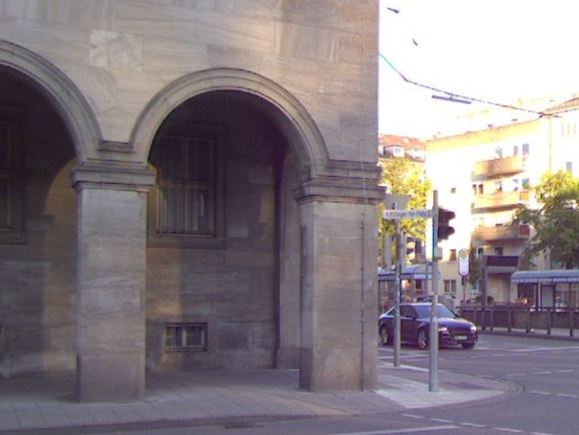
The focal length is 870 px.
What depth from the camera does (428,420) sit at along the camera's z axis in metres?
11.4

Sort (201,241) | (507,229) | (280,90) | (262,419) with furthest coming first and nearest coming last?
(507,229)
(201,241)
(280,90)
(262,419)

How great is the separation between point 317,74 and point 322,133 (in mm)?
972

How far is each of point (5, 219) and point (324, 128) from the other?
238 inches

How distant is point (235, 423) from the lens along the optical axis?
11.8m

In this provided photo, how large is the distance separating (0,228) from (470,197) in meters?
63.9

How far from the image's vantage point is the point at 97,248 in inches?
547

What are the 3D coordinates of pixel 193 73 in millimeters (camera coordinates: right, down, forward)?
(-1434, -2165, 14523)

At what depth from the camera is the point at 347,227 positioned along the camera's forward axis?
15.2 metres

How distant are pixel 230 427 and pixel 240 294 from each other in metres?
6.84

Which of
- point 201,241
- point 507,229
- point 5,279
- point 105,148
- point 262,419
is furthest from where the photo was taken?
point 507,229

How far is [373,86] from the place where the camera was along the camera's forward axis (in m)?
15.5

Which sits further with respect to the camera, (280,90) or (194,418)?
(280,90)

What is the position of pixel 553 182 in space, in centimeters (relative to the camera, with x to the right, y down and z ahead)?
(1906, -252, 6137)

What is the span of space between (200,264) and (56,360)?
309 centimetres

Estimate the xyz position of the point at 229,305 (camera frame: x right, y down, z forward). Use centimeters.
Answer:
(-115, 171, 1803)

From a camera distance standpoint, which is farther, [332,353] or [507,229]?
[507,229]

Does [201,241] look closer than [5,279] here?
No

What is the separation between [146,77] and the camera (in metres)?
14.3

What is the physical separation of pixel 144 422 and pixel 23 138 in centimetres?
684

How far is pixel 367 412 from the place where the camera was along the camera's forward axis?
1243 cm

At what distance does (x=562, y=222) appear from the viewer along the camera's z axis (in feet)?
200

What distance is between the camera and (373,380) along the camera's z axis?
51.2 ft
